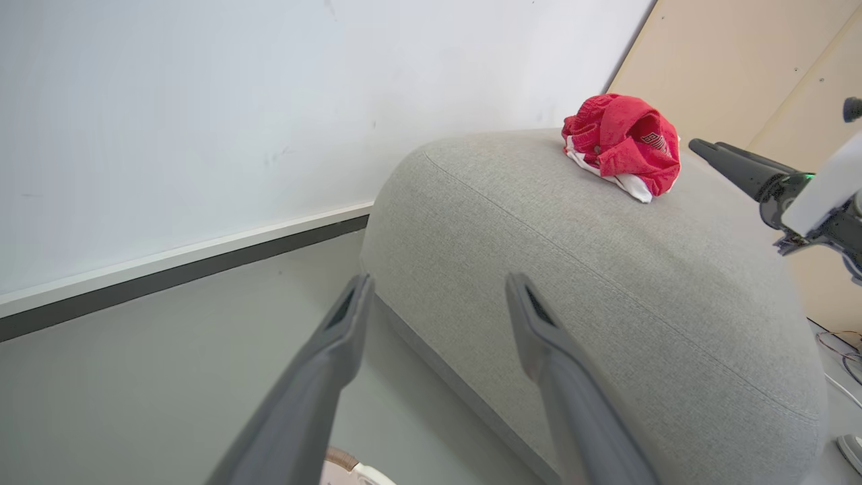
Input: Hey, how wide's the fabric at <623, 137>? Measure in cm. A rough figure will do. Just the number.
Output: 10
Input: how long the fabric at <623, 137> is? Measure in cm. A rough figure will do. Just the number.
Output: 16
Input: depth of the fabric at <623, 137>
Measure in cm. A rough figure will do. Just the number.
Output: 40
